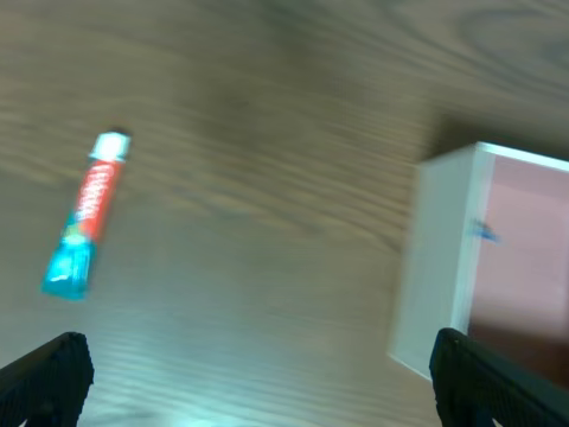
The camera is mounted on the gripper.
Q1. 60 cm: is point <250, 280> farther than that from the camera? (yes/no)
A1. no

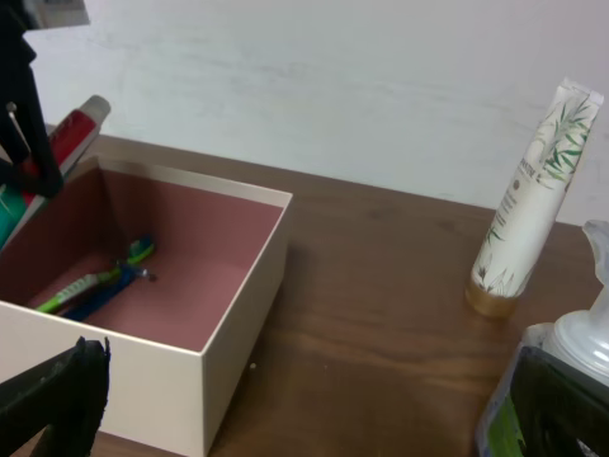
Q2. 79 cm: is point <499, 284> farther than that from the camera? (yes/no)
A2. no

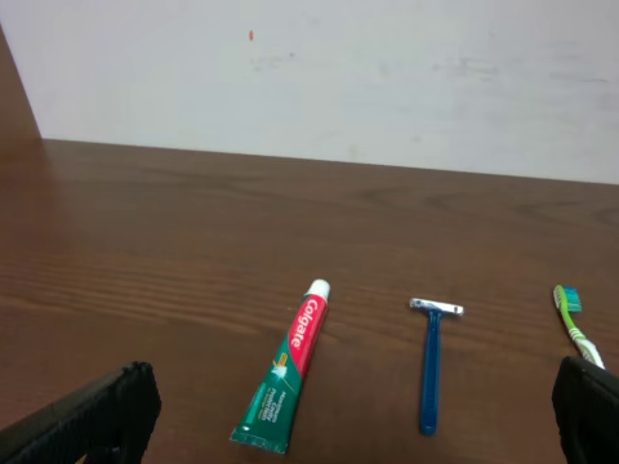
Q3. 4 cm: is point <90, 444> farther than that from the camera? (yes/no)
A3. yes

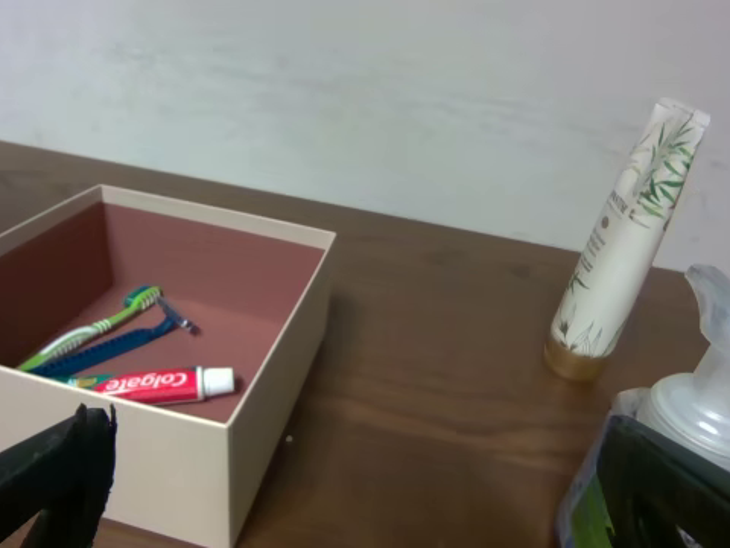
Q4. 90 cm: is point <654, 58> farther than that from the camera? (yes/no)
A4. no

